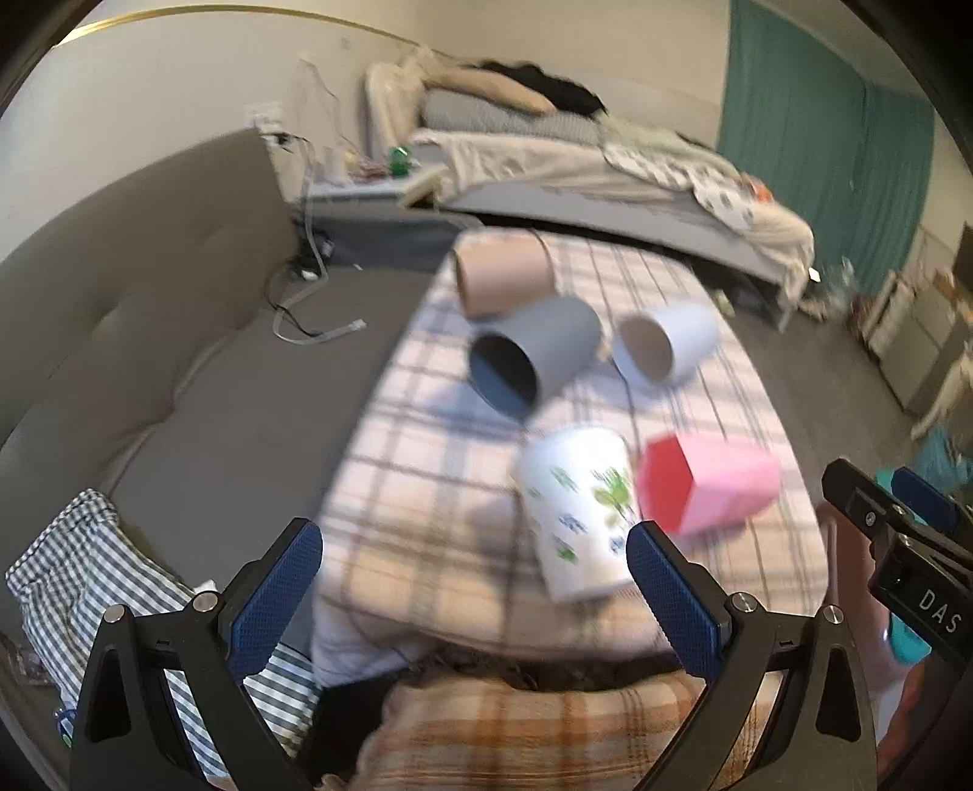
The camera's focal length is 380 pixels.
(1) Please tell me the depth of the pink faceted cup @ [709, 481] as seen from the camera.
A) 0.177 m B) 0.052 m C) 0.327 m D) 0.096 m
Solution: A
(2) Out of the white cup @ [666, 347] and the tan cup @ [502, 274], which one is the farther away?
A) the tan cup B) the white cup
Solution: A
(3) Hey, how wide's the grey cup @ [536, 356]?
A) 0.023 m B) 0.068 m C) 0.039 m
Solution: B
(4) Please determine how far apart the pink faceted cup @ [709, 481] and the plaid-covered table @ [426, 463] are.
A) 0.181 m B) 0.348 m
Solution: A
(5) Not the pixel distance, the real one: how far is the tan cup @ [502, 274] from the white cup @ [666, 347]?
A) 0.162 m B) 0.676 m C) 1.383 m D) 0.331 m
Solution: A
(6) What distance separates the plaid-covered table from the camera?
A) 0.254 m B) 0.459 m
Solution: A
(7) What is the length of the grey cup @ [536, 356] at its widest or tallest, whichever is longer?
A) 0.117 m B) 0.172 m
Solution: A
